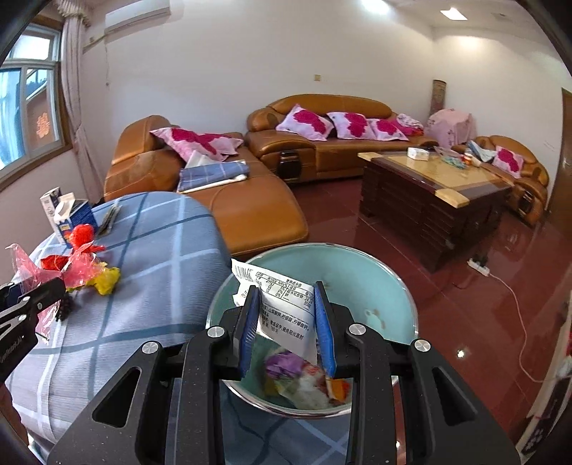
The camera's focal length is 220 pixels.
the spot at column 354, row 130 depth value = 2053 millimeters.
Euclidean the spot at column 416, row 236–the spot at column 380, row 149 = 1220 millimeters.
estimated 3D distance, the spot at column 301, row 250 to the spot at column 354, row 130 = 2202 millimeters.
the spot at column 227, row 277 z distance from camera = 259 millimeters.
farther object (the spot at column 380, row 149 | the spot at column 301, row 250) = The spot at column 380, row 149.
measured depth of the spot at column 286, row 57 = 2044 millimeters.
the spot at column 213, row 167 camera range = 1168 millimeters.
